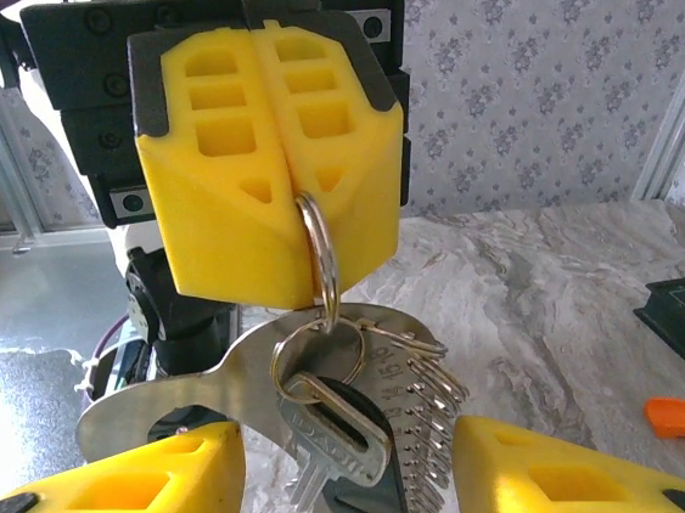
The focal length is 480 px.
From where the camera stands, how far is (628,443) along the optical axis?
421 millimetres

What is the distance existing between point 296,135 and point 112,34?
67 millimetres

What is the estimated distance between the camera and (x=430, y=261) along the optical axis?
2.118ft

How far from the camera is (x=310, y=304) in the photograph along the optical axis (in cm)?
8.0

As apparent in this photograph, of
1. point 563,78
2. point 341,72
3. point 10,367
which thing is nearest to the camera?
point 341,72

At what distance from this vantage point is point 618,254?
0.667 metres

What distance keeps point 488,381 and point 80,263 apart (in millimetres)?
535

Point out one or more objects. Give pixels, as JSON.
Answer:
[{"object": "keyring", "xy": [319, 244]}, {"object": "keys", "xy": [340, 438]}]

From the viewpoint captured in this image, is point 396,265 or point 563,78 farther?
point 563,78

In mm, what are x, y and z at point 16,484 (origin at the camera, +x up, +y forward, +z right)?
(-189, 387, -270)

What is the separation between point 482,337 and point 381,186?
1.567 feet

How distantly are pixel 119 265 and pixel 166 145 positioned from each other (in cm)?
37.0

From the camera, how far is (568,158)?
2.624ft

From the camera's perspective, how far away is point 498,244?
68.1cm

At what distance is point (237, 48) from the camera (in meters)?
0.103

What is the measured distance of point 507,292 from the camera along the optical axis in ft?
1.954

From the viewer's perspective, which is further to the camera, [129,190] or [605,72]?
[605,72]

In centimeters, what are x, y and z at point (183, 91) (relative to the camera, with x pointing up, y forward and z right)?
(3.2, 9.2, -3.1)
